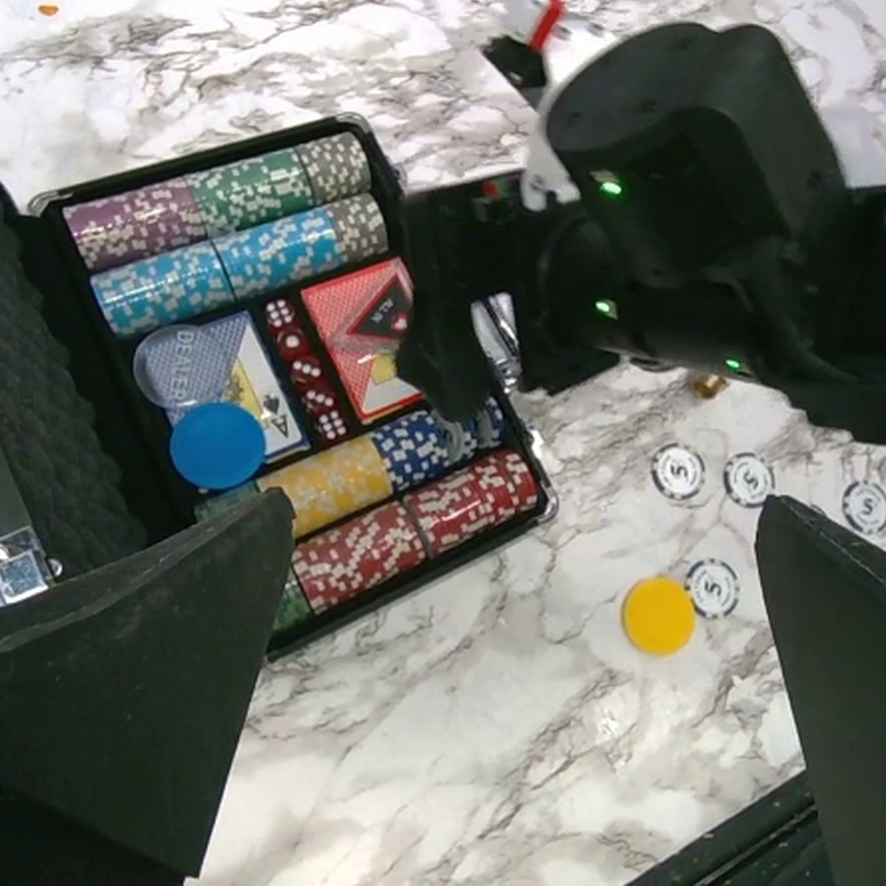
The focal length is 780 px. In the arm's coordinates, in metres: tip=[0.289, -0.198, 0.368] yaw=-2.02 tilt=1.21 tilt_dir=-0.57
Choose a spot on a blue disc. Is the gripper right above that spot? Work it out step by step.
Blue disc: pixel (216, 442)
Spot straight below the gripper: (370, 623)
Gap right in the picture ≈ -0.094 m
Gap up in the picture ≈ 0.094 m
Picture right, in the arm's axes = (cos(yaw), sin(yaw)) = (cos(-2.02), sin(-2.02)) = (-0.434, -0.901)
Picture up, in the arm's axes = (-sin(yaw), cos(yaw)) = (0.901, -0.434)
Move = gap right × picture right + gap up × picture up = -0.094 × (-0.434, -0.901) + 0.094 × (0.901, -0.434) = (0.125, 0.044) m
Target = tip + move = (0.289, -0.198) + (0.125, 0.044) = (0.414, -0.154) m
Length of the move = √(0.125² + 0.044²) = 0.133 m
Lined up (within 0.02 m)? 0.133 ≥ 0.02, so no
